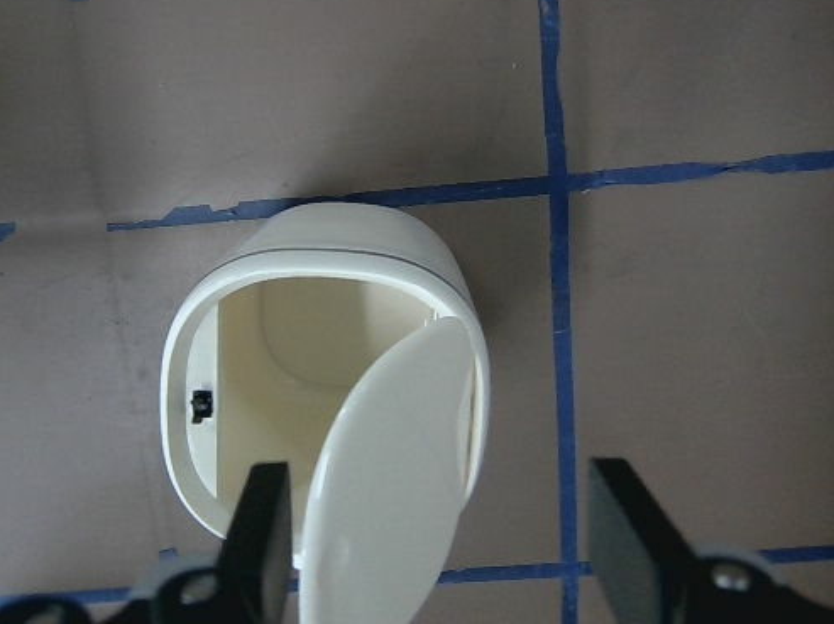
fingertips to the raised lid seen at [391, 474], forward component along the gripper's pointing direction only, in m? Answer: 0.093
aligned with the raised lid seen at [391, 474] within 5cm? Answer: yes
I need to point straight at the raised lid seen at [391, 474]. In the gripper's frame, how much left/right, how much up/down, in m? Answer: left: 0.008 / down: 0.037
